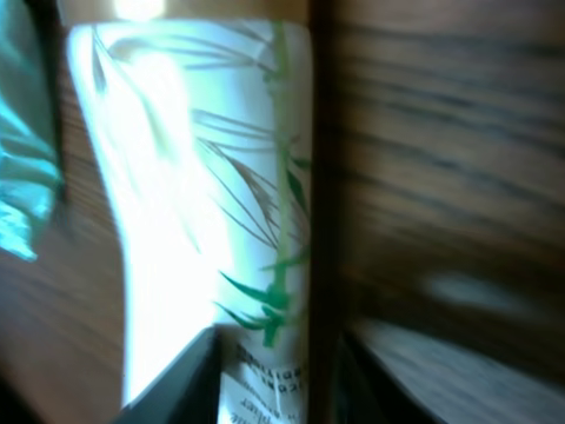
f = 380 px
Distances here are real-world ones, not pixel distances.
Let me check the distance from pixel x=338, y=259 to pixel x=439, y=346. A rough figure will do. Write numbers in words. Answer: Thirty-three millimetres.
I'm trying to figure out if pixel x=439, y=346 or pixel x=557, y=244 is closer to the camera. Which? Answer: Pixel x=557, y=244.
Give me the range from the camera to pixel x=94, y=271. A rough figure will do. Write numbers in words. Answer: One hundred ninety-one millimetres.
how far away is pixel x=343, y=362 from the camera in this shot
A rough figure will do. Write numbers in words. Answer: Eighty-seven millimetres.
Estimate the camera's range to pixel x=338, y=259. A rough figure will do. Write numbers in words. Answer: One hundred four millimetres.
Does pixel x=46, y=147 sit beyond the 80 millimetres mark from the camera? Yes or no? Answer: Yes.
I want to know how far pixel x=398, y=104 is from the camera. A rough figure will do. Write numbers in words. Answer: Eighty-four millimetres.
